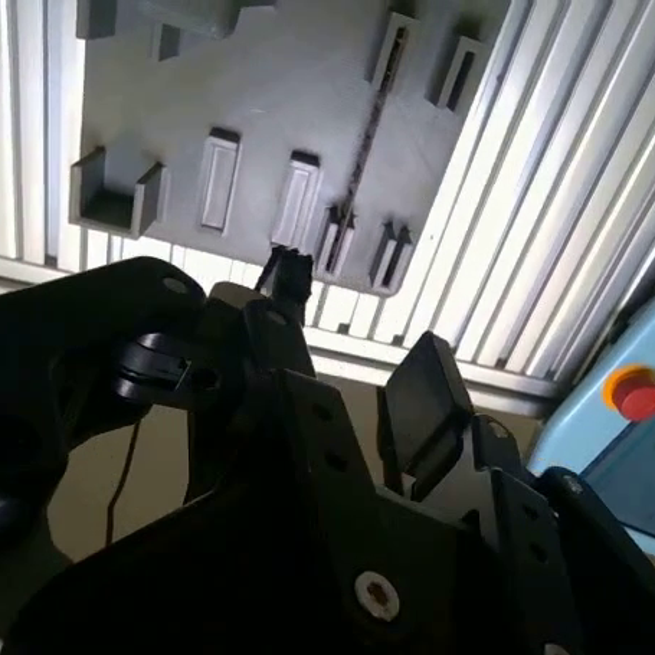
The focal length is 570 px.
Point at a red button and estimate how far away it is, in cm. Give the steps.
Position in the image: (637, 395)
Endpoints: (622, 380), (653, 415)
Apparent size = √((653 − 622)² + (415 − 380)²) = 47 px
Physical size ≈ 3.0 cm
Distance from the camera = focal length × physical size ÷ apparent size = 570 × 3.0 ÷ 47 = 36.4 cm
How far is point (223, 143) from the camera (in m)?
0.313
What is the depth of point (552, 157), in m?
0.337
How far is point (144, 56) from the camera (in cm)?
29.8
